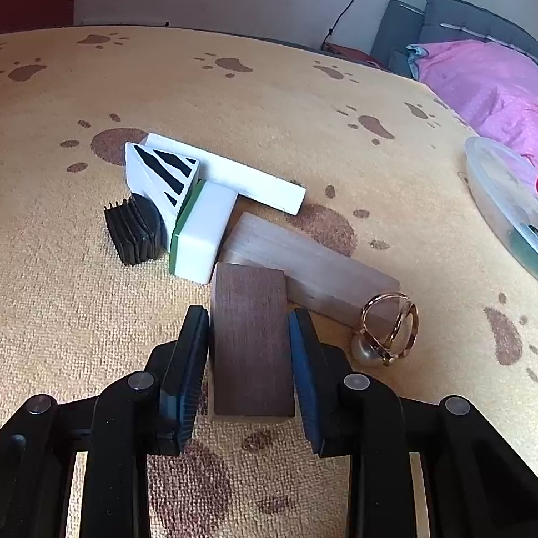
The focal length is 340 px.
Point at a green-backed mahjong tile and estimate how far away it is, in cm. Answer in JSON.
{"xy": [202, 236], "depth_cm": 13.4}
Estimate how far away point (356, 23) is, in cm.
147.9
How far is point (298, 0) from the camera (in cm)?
135.9
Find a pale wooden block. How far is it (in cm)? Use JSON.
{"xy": [318, 264], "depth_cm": 15.4}
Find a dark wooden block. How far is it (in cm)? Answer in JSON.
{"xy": [250, 334], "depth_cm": 11.4}
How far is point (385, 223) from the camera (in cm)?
21.3
